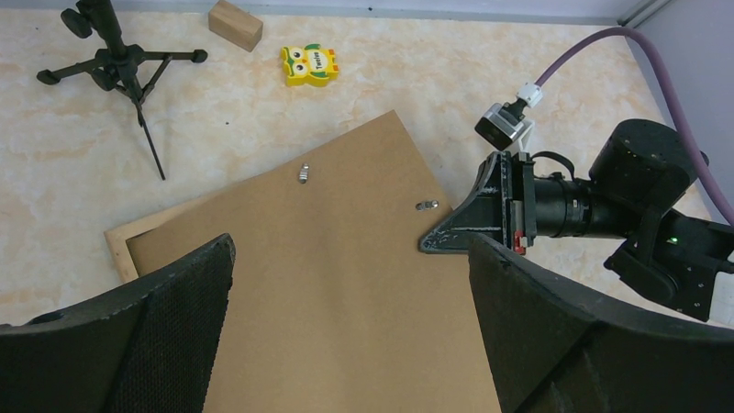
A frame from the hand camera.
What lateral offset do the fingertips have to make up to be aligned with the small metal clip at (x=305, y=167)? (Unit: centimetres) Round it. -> 5 cm left
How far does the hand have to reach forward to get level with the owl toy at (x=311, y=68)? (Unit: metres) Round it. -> 0.37 m
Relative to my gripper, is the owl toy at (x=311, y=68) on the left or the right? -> left
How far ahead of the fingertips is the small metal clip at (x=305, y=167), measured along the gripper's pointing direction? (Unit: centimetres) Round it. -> 22 cm
